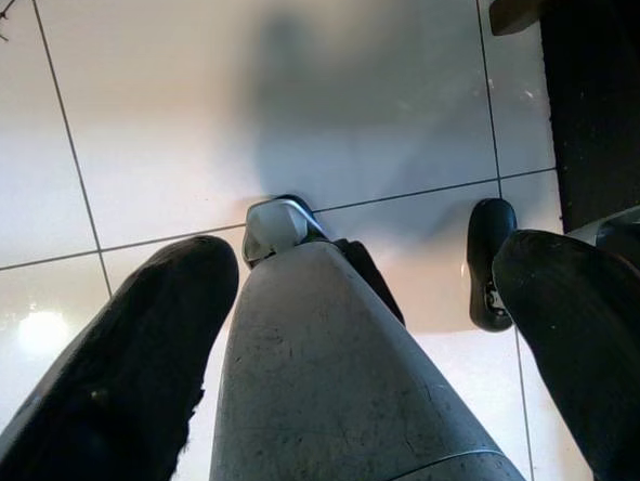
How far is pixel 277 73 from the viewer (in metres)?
0.587

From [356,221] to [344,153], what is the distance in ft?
0.318

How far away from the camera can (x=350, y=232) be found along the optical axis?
24.70 inches

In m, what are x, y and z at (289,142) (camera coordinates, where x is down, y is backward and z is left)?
(-0.133, -0.599, 0.041)

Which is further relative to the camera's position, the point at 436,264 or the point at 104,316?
the point at 436,264

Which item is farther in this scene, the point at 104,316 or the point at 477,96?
the point at 477,96

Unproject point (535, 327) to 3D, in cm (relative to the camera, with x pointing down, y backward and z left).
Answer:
(1.8, -8.9, -4.4)

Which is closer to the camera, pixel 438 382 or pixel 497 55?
pixel 438 382

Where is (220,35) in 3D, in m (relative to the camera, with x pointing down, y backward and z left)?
(-0.270, -0.579, 0.131)

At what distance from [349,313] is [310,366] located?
3.0 cm

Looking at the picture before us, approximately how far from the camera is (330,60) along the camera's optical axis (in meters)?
0.590

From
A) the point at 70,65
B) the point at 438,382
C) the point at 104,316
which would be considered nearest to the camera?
the point at 104,316

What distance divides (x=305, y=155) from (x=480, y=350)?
1.281 ft

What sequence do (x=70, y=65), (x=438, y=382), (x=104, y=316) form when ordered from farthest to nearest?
1. (x=70, y=65)
2. (x=438, y=382)
3. (x=104, y=316)

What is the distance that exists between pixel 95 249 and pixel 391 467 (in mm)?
597

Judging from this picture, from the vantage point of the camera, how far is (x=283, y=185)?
605mm

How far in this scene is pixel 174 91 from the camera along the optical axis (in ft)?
1.912

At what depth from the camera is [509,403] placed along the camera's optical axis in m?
0.673

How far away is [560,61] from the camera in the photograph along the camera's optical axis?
58.6 centimetres

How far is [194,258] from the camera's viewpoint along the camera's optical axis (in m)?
0.090

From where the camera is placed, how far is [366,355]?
0.434 ft

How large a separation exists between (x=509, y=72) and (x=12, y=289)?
0.742m

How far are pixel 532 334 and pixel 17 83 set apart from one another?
68.8 cm
